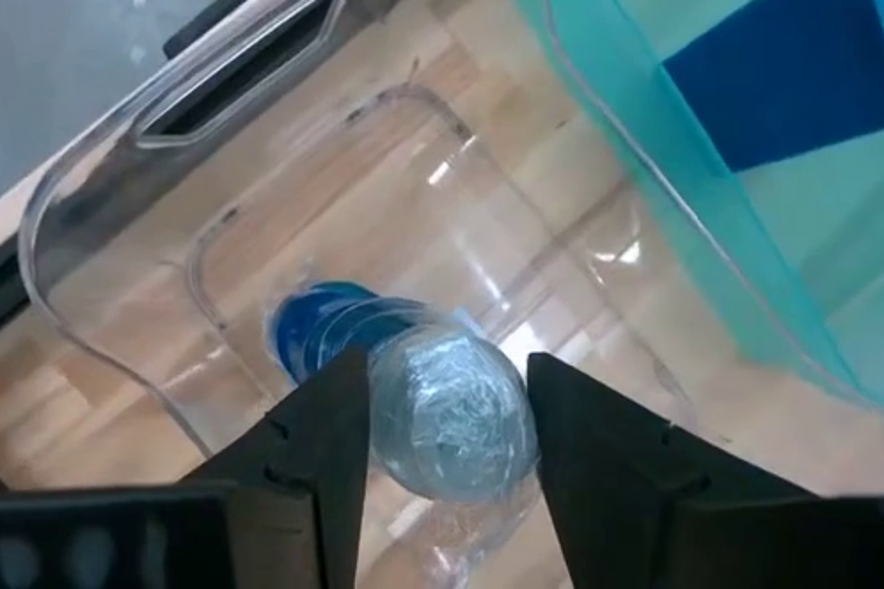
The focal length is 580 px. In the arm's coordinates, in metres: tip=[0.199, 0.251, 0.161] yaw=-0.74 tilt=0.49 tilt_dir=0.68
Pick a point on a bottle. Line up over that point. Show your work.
Bottle: at (442, 416)
Spot straight below the gripper: (457, 375)
Offset right in the picture ~ -0.005 m
Offset up in the picture ~ -0.006 m
Picture right, in the arm's axes = (cos(yaw), sin(yaw)) = (cos(-0.74), sin(-0.74)) = (0.738, -0.674)
Picture up, in the arm's axes = (-sin(yaw), cos(yaw)) = (0.674, 0.738)
Move = offset right * picture right + offset up * picture up = -0.005 * (0.738, -0.674) + (-0.006) * (0.674, 0.738) = (-0.008, -0.001) m
Target = tip + move = (0.199, 0.251) + (-0.008, -0.001) = (0.191, 0.250) m
Distance to move = sqrt((-0.008)**2 + (-0.001)**2) = 0.008 m
Already lined up (within 0.02 m)? 0.008 < 0.02, so yes
